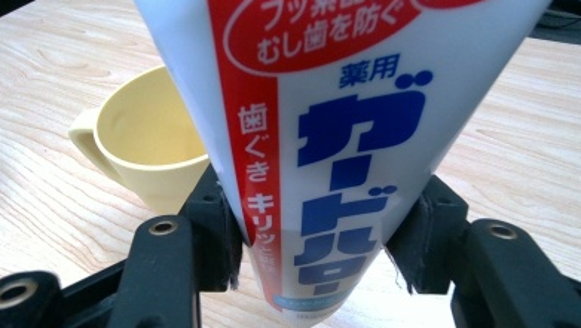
Report the depth value at the soft white plastic toothpaste tube located at 343,134. 0.052 m
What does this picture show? A black gripper holds a white, red and blue tube with Japanese writing above a light wood-grain surface, with a yellow cup behind it.
Report the depth value at the point at 433,322. 0.186 m
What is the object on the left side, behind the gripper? A yellow cup with a handle.
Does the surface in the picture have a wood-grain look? Yes, it does.
